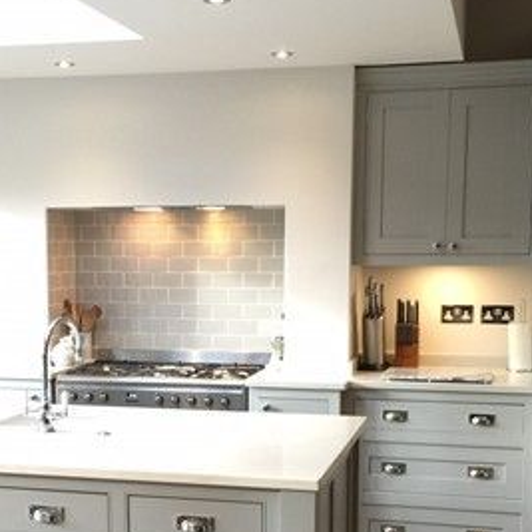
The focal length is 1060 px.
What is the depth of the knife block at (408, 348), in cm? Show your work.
Edge pixels: (407, 322), (406, 368)
True size ≈ 22.1 cm
Size in the image = √((407 − 406)² + (368 − 322)²) = 46 px
Distance = focal length × true size ÷ size in the image = 1060 × 22.1 ÷ 46 = 509.3 cm
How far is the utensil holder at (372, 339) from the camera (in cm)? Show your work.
Edge pixels: (373, 316), (372, 370)
True size ≈ 26.3 cm
Size in the image = √((373 − 372)² + (370 − 316)²) = 54 px
Distance = focal length × true size ÷ size in the image = 1060 × 26.3 ÷ 54 = 516.3 cm
